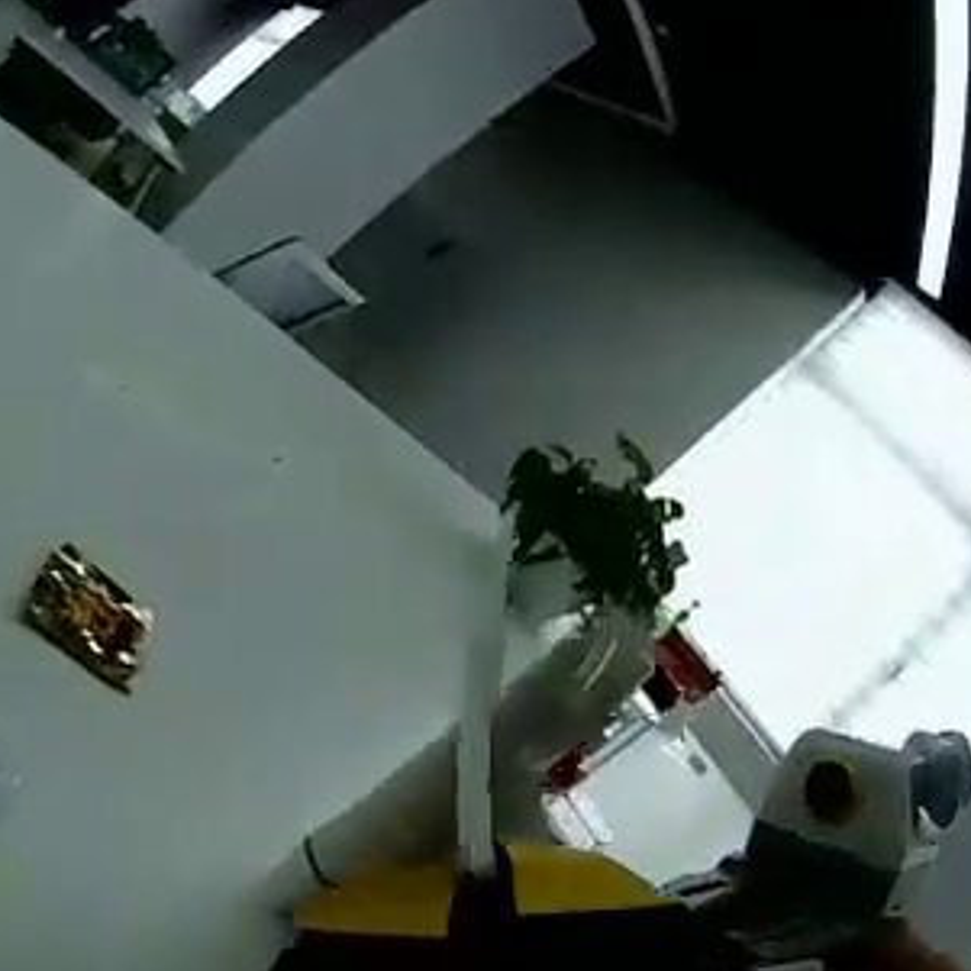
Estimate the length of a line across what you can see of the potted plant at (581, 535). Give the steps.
Real size ≈ 25.1 cm
Edge pixels: (514, 542), (662, 528)
Size in the image = √((662 − 514)² + (542 − 528)²) = 149 px
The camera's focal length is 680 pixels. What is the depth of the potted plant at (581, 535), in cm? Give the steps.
Depth = focal length × real size ÷ size in the image = 680 × 25.1 ÷ 149 = 114.6 cm
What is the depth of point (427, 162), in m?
2.770
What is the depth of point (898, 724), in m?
2.023
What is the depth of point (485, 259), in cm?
317.4
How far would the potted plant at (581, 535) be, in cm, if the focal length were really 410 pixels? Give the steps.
Depth = focal length × real size ÷ size in the image = 410 × 25.1 ÷ 149 = 69.1 cm
